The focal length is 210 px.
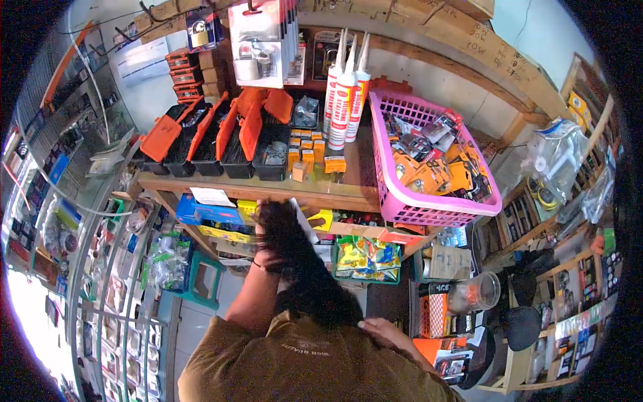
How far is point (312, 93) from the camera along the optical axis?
58.6 centimetres

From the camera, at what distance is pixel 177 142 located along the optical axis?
478 mm

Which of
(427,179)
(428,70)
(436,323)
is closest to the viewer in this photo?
(427,179)

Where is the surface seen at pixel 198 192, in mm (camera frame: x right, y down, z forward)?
(-313, -33, 499)

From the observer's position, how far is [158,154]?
41.3 cm

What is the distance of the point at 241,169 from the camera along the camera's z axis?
0.466 meters

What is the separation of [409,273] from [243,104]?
3.007ft

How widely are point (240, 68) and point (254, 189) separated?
33.4 cm

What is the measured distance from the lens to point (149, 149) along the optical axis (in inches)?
15.27

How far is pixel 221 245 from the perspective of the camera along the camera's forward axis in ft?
3.071

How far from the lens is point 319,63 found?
0.560 m

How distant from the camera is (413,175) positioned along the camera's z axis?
1.555 ft

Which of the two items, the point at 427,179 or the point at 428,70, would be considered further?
the point at 428,70

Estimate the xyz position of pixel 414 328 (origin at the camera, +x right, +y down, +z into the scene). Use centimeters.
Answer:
(43.9, 54.0, 69.8)

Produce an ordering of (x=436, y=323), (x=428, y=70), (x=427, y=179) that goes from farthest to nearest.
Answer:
(x=436, y=323) → (x=428, y=70) → (x=427, y=179)

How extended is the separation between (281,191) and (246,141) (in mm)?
158

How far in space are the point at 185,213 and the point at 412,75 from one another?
0.955 meters

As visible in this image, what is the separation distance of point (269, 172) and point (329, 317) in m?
0.349

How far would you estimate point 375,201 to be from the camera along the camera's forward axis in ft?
1.630

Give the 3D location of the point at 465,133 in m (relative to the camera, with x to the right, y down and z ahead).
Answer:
(0.452, -0.212, 0.463)

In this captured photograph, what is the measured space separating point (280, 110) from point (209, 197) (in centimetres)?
30.4
